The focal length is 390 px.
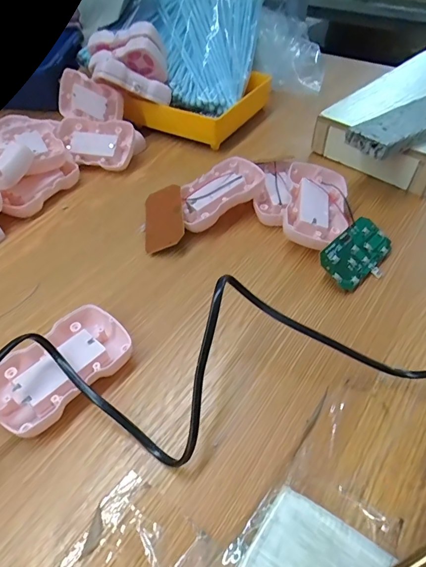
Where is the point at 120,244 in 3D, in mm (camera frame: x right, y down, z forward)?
(-84, -35, 348)

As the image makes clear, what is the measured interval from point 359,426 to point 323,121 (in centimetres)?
31.6

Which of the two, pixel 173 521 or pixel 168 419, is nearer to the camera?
pixel 173 521

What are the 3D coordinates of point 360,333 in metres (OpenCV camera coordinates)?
(0.104, 0.035, 0.273)

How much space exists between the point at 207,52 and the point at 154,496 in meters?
0.480

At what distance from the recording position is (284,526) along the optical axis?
7.47 inches

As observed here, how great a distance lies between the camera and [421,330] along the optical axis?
0.278 m

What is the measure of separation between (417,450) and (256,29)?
54.5 cm

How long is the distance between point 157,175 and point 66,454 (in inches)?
11.65

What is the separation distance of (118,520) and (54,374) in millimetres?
90

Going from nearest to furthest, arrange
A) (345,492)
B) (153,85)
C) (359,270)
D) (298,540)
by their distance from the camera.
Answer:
(298,540) < (345,492) < (359,270) < (153,85)

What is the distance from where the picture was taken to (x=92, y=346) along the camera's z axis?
0.254 m

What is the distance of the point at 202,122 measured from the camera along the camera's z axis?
1.408ft

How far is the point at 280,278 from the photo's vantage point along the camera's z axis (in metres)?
0.316

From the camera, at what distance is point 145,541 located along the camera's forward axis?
19.1 cm

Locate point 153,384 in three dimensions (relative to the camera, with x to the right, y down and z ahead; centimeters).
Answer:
(-3.9, 6.6, 25.2)

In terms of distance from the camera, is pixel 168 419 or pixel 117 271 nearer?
pixel 168 419

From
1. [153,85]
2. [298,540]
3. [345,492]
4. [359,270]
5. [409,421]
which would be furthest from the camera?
[153,85]

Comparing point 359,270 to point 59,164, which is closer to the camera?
point 359,270

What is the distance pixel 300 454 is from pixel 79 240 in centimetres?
25.5

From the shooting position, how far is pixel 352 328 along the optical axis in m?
0.276

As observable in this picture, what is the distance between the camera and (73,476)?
8.42 inches

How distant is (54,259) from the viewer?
338mm
